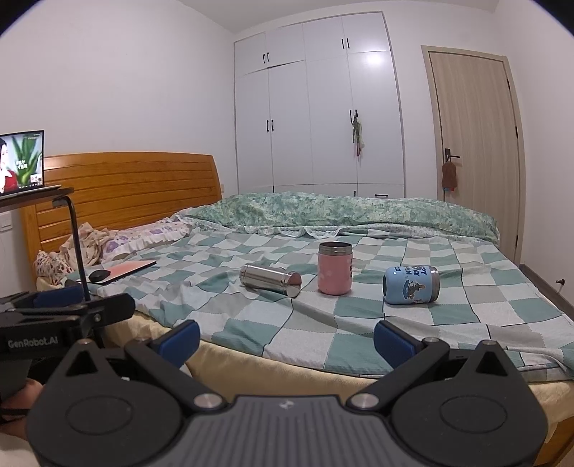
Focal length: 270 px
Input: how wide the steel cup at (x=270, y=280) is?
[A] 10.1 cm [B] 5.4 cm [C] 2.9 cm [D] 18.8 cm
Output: B
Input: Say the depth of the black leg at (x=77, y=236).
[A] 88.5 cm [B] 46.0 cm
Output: B
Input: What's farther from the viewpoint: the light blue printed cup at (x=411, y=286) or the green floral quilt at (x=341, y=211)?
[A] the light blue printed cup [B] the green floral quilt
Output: B
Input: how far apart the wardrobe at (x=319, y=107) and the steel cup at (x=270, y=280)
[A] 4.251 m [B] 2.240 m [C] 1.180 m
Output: B
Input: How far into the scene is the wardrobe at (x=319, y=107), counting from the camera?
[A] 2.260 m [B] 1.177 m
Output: A
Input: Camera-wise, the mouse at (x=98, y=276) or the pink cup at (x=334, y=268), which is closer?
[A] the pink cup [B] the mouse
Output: A
